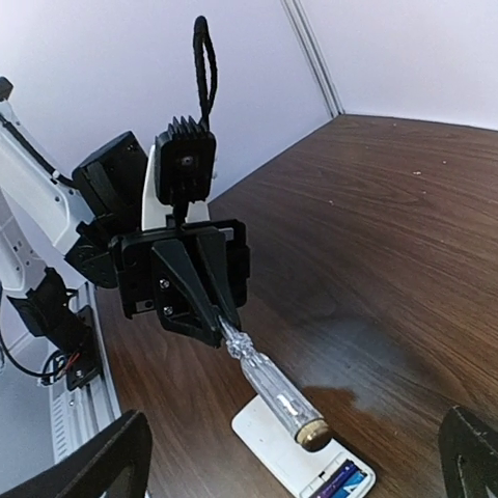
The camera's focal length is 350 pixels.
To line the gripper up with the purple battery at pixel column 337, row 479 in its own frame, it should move 3 cm to the right and 16 cm down.
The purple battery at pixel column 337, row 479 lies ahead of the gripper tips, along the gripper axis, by 7 cm.
